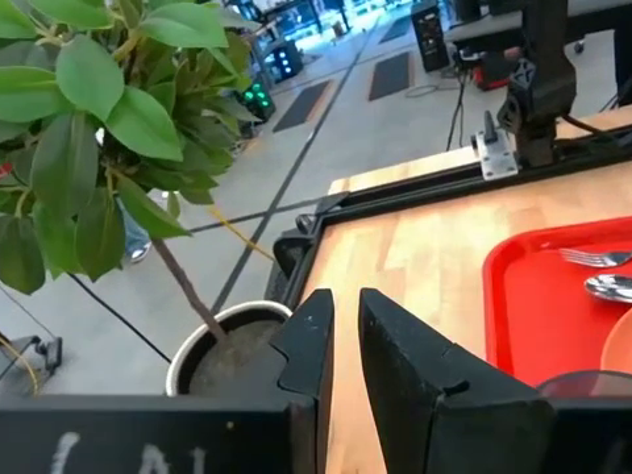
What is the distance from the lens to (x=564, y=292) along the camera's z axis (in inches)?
18.51

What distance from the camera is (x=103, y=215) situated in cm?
21.2

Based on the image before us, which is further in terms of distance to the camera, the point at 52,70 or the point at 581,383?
the point at 581,383

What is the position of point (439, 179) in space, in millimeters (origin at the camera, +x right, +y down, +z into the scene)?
(212, -98, 739)

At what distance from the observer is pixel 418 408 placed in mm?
64

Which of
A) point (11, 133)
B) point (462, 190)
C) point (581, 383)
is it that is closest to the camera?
point (11, 133)

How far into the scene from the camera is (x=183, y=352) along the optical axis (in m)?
0.42

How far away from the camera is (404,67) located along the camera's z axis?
4.57 m

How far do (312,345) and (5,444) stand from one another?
0.05 meters

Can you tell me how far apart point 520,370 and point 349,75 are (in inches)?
204.46

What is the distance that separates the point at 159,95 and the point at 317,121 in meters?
4.18

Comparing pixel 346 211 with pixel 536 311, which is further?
pixel 346 211

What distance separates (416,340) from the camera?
76mm

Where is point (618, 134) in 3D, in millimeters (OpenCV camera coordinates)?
(447, -151, 634)

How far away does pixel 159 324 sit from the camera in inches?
92.42

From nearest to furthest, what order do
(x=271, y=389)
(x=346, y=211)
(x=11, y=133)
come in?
(x=271, y=389), (x=11, y=133), (x=346, y=211)

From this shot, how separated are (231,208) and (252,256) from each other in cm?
84.1

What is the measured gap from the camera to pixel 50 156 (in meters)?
0.17

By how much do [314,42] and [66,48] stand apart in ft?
21.44

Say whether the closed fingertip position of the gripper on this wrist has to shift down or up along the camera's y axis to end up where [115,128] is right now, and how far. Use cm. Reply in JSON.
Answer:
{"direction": "up", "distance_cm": 6.5}

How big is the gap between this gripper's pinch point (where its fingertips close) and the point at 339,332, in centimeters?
45.8

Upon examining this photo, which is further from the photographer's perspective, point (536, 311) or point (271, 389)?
point (536, 311)

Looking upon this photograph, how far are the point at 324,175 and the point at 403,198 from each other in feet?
7.98

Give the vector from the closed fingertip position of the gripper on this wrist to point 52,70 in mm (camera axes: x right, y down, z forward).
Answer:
(-120, -91, 68)

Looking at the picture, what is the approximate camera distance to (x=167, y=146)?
0.587 ft

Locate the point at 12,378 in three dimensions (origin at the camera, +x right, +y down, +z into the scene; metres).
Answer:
(-1.689, 0.788, 2.304)

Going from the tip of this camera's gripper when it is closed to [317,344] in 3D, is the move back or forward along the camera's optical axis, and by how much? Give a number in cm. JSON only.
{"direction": "back", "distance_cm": 3.5}
